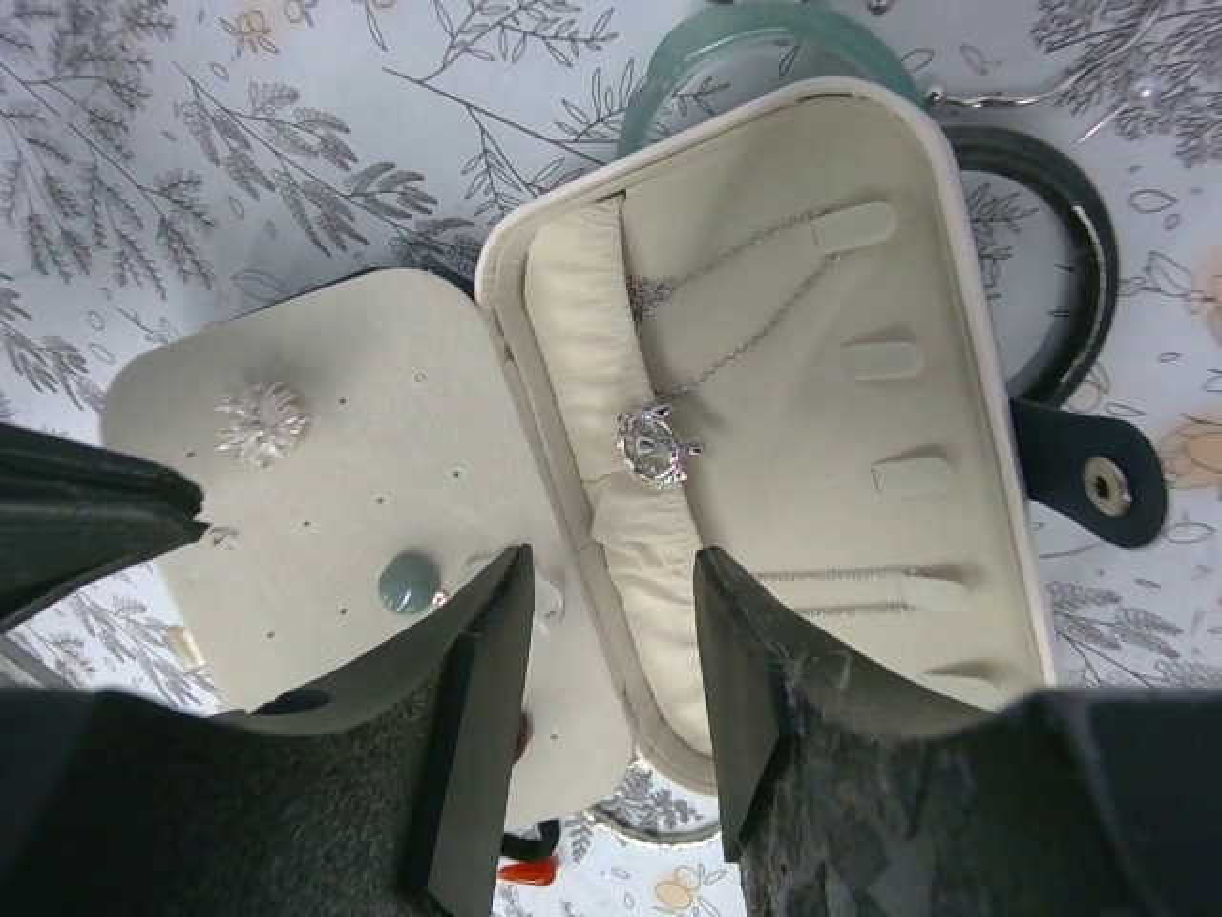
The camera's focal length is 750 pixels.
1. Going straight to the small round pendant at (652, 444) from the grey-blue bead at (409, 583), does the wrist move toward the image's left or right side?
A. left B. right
B. right
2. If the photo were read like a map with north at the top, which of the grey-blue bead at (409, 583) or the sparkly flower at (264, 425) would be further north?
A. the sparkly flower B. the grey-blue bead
A. the sparkly flower
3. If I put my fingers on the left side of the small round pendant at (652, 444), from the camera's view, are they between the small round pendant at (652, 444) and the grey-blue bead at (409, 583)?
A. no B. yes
B. yes
